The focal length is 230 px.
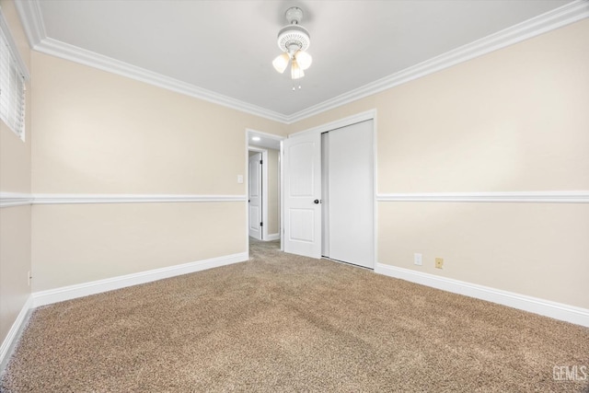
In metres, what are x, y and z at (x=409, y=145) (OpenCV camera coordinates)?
(1.32, -0.58, 2.64)

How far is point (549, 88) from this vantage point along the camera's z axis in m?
1.84

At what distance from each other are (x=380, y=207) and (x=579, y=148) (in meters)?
1.64

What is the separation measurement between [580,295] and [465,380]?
54.3 inches

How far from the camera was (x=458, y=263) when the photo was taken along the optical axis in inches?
89.7

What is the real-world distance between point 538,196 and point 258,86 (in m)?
3.02

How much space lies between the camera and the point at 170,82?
9.09 ft

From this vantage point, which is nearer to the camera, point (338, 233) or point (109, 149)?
point (109, 149)

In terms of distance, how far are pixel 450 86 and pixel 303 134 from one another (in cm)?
206

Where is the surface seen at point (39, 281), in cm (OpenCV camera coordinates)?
(-222, 73, 201)

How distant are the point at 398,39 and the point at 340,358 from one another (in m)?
2.54

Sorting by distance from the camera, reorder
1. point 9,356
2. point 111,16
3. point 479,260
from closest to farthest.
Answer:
point 9,356, point 111,16, point 479,260

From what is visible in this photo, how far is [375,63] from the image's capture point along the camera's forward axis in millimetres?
2465

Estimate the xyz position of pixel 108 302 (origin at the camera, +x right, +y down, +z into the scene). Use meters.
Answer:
(-1.66, 0.94, 2.07)

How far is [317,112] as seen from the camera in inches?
144

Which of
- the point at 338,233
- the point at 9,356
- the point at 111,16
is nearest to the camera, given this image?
the point at 9,356

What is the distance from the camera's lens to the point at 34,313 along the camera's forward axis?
73.0 inches

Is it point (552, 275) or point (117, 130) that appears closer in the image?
point (552, 275)

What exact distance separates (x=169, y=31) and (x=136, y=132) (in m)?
1.14

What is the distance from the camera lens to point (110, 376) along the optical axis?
1.20 metres

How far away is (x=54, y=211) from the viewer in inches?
83.0

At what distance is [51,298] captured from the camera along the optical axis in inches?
80.9

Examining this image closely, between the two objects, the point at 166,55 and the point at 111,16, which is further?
the point at 166,55
